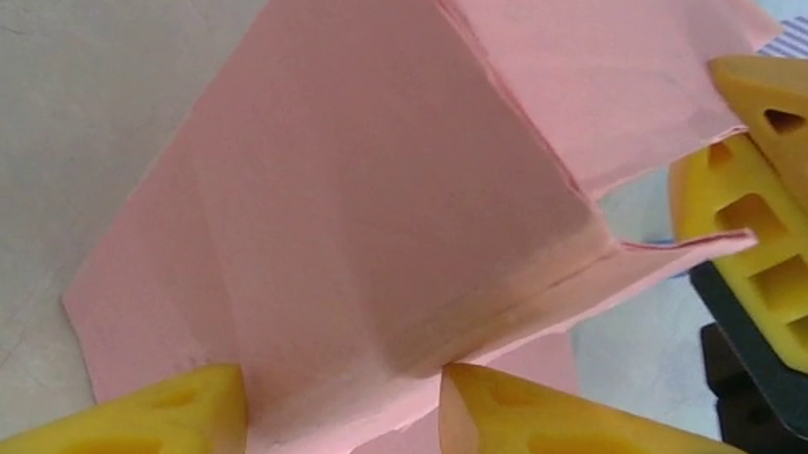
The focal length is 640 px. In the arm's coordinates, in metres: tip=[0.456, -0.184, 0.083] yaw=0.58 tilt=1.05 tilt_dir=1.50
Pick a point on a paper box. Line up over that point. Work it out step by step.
Paper box: at (362, 175)
Spot straight below the gripper: (341, 400)
Error right in the picture: about -0.020 m, ignoring height (the point only appears right of the landing spot because of the viewpoint)
Error up in the picture: about 0.025 m
Picture right, in the arm's axes = (cos(yaw), sin(yaw)) = (cos(0.58), sin(0.58)) = (0.836, 0.548)
Picture up, in the arm's axes = (-sin(yaw), cos(yaw)) = (-0.548, 0.836)
Move = error right * picture right + error up * picture up = -0.020 * (0.836, 0.548) + 0.025 * (-0.548, 0.836) = (-0.030, 0.010) m
Goal = tip + move = (0.456, -0.184) + (-0.030, 0.010) = (0.426, -0.174) m
Length of the move = sqrt((-0.030)^2 + 0.010^2) = 0.032 m
Lined up before the move (within 0.02 m)? 0.032 >= 0.02, so no
